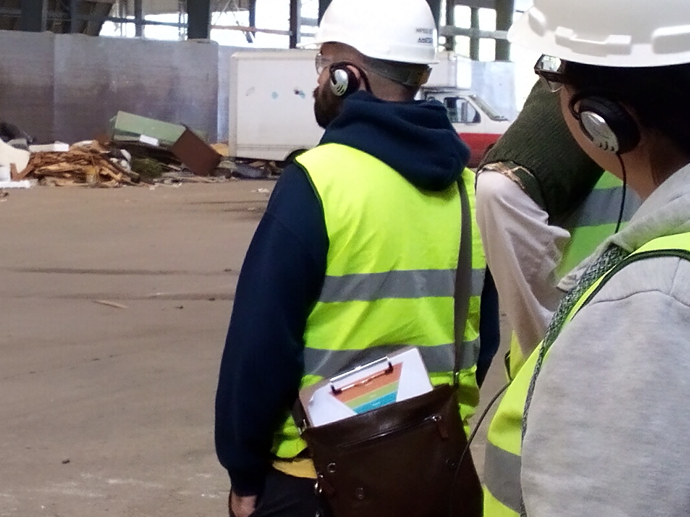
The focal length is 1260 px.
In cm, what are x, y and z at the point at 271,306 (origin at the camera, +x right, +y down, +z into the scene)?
(-15, 10, 261)

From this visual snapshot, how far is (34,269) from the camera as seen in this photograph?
1264 cm

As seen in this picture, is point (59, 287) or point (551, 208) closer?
point (551, 208)

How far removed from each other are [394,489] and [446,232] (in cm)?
60

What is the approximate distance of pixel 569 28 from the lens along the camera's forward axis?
152cm

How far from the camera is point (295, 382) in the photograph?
2.66 meters

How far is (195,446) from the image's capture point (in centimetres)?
670

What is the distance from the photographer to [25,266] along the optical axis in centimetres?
1283

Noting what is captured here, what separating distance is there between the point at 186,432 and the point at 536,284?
4021 millimetres

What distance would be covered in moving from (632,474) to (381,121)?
1661mm

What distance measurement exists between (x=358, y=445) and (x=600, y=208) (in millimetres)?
1125

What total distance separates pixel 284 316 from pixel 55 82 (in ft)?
79.8

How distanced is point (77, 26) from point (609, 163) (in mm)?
28509

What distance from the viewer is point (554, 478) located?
4.19ft

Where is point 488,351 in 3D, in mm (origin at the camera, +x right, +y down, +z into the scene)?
(364, 235, 3287)

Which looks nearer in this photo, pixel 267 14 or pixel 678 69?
pixel 678 69

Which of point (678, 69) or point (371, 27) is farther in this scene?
point (371, 27)

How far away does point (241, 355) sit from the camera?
103 inches

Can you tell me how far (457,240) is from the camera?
113 inches

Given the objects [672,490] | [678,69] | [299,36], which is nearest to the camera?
[672,490]

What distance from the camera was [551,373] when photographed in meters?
1.31

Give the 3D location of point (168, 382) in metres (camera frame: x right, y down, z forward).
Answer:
(-1.13, 0.78, 8.06)

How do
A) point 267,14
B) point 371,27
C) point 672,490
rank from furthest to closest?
point 267,14 > point 371,27 > point 672,490
